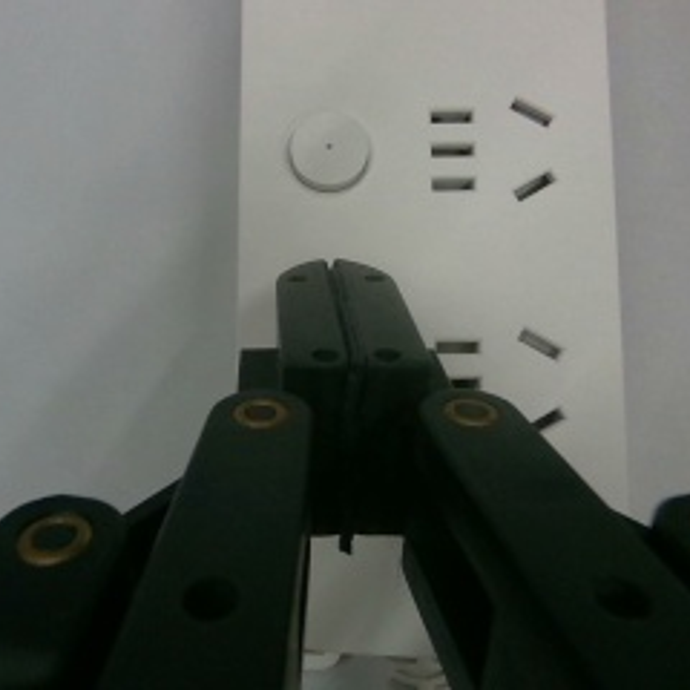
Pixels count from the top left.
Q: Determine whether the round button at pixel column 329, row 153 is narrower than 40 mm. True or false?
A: true
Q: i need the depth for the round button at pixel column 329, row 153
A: 11.4 cm
